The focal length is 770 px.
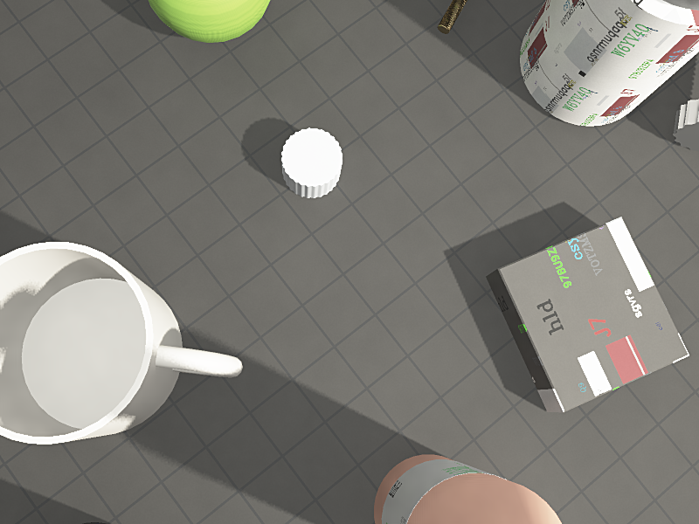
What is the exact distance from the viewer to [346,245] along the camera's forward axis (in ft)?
1.44

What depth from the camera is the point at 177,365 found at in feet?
1.14

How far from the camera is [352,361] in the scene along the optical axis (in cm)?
42.9

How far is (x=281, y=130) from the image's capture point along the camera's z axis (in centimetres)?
45.0

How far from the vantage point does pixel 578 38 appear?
38.3 cm

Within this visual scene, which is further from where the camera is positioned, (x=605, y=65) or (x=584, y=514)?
(x=584, y=514)

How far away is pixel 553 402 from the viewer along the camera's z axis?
41.2cm

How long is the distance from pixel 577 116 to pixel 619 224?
0.07 m

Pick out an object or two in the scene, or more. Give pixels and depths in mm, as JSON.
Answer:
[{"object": "bolt", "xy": [451, 16], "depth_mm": 458}, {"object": "mug", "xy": [86, 346], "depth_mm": 417}, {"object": "cap", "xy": [311, 162], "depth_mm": 422}, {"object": "box", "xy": [586, 316], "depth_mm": 413}]

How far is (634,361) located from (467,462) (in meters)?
0.10

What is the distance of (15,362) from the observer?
0.40 meters

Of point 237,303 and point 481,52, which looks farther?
point 481,52

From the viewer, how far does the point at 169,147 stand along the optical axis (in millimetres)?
444

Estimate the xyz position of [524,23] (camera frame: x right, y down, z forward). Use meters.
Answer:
(0.107, -0.146, 0.472)

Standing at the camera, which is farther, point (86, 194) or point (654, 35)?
point (86, 194)

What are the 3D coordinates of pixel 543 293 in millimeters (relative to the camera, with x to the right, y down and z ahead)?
(104, 17, 413)

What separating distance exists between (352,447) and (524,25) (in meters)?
0.27

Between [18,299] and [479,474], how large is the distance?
241mm
